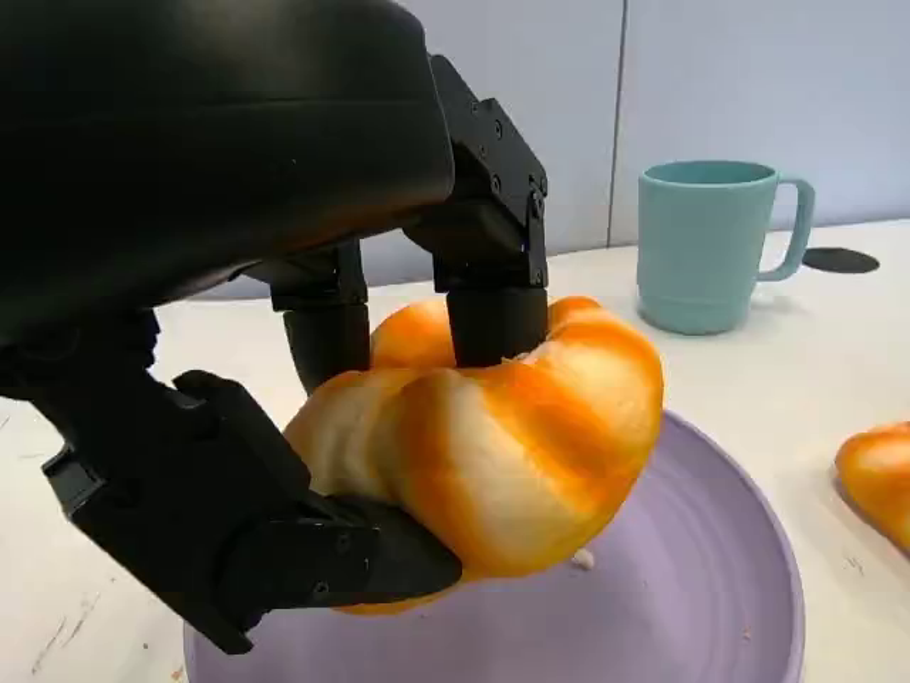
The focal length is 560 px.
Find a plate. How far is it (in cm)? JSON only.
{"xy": [690, 596], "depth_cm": 19.0}
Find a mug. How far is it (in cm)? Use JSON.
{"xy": [703, 209], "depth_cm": 31.9}
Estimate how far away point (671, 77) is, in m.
0.44
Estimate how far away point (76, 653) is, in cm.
19.3
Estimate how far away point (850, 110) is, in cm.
47.3
